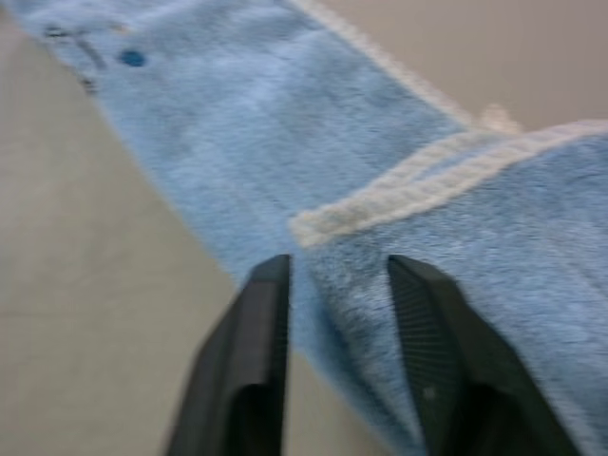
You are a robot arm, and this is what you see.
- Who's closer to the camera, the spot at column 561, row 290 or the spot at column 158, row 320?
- the spot at column 561, row 290
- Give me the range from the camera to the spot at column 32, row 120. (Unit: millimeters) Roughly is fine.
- 158 mm
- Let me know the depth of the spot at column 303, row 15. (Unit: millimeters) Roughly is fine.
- 173 mm
